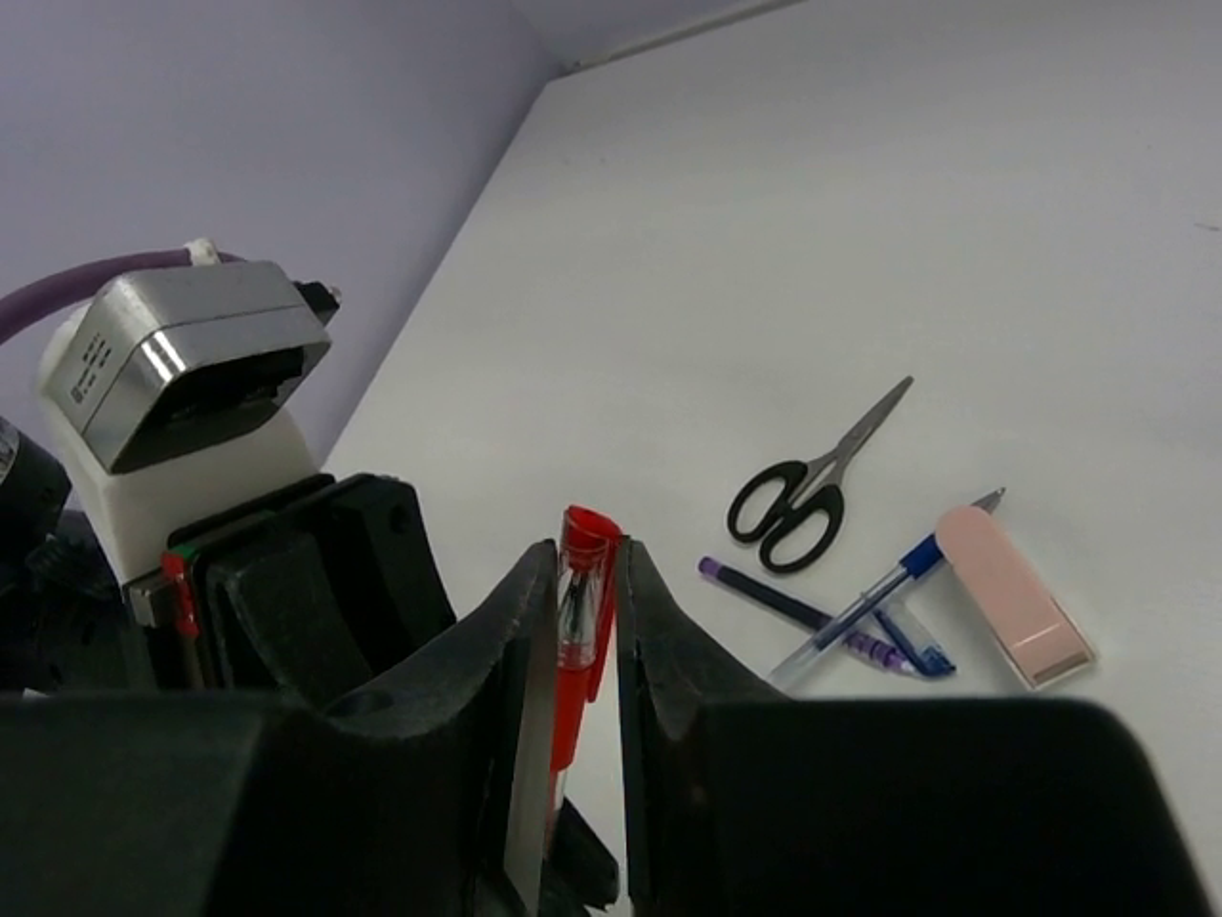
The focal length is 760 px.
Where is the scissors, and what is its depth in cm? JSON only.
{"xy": [787, 514], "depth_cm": 37.0}
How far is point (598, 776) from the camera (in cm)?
37.2
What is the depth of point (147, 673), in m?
0.168
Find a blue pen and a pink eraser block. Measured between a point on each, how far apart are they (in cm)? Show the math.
Blue pen: pixel (923, 558), depth ~ 31.3 cm
Pink eraser block: pixel (1045, 648), depth ~ 25.3 cm
Gap in the image plane ~ 2.9 cm
Depth gap = 31.3 - 25.3 = 6.0 cm
Straight-line distance = sqrt(gap in the image plane**2 + depth gap**2) = sqrt(2.9**2 + 6.0**2) = 6.7 cm
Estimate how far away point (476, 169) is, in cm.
80.7
